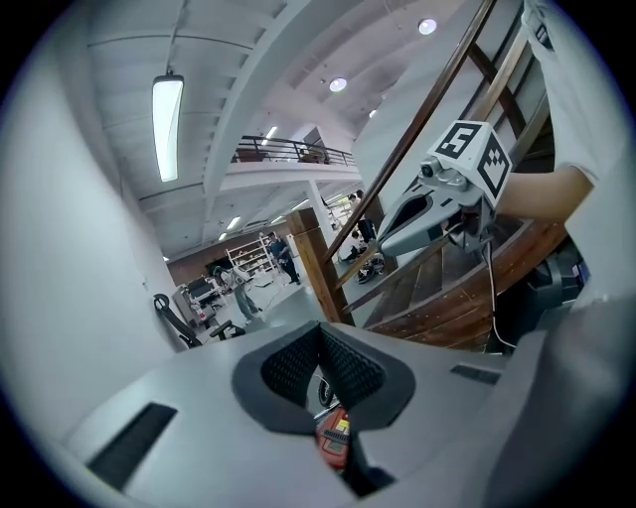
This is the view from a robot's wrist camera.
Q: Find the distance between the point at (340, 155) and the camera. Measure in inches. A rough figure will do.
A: 207 in.
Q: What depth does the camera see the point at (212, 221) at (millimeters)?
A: 3768 mm.
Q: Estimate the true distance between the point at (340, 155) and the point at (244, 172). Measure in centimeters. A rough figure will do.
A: 421 cm.
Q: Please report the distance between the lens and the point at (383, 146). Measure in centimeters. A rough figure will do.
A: 159 cm.
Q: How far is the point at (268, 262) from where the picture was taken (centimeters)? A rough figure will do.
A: 577 cm.
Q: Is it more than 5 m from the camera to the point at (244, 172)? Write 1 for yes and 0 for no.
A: 0
